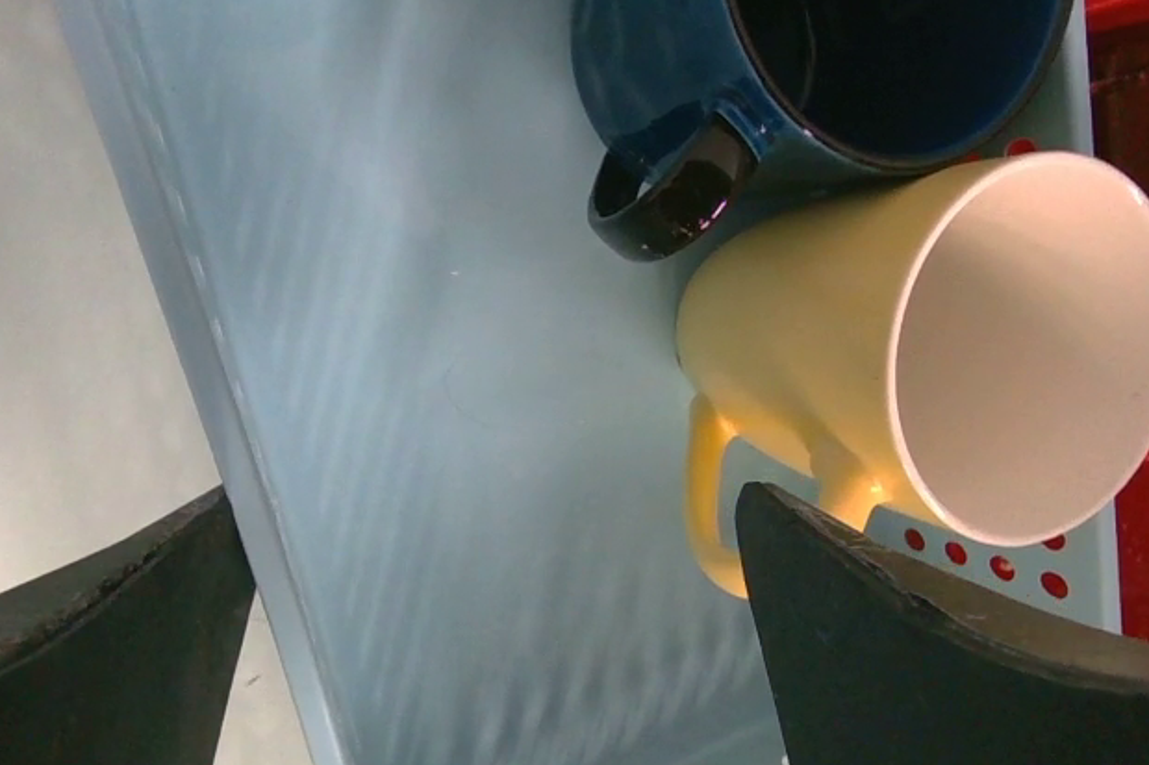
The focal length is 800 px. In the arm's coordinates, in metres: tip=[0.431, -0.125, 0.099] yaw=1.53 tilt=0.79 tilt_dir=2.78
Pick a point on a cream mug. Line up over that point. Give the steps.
Cream mug: pixel (931, 328)
Going straight down, the gripper lands at: (415, 434)
Error right in the image ~ 0.126 m
Error up in the image ~ 0.031 m
Image right, in the arm's axes = (cos(yaw), sin(yaw)) = (cos(1.53), sin(1.53)) = (0.041, 0.999)
Image up, in the arm's axes = (-sin(yaw), cos(yaw)) = (-0.999, 0.041)
Move = error right * image right + error up * image up = 0.126 * (0.041, 0.999) + 0.031 * (-0.999, 0.041) = (-0.026, 0.127) m
Target = tip + move = (0.431, -0.125) + (-0.026, 0.127) = (0.405, 0.002) m
Distance to move = sqrt((-0.026)**2 + 0.127**2) = 0.130 m
Already lined up (within 0.02 m)? 0.130 >= 0.02, so no
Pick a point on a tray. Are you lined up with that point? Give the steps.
Tray: pixel (423, 339)
Going straight down, the gripper lands at: (415, 434)
Error right in the image ~ 0.003 m
Error up in the image ~ 0.027 m
Image right, in the arm's axes = (cos(yaw), sin(yaw)) = (cos(1.53), sin(1.53)) = (0.041, 0.999)
Image up, in the arm's axes = (-sin(yaw), cos(yaw)) = (-0.999, 0.041)
Move = error right * image right + error up * image up = 0.003 * (0.041, 0.999) + 0.027 * (-0.999, 0.041) = (-0.027, 0.004) m
Target = tip + move = (0.431, -0.125) + (-0.027, 0.004) = (0.404, -0.121) m
Distance to move = sqrt((-0.027)**2 + 0.004**2) = 0.027 m
Lined up (within 0.02 m)? 0.027 >= 0.02, so no
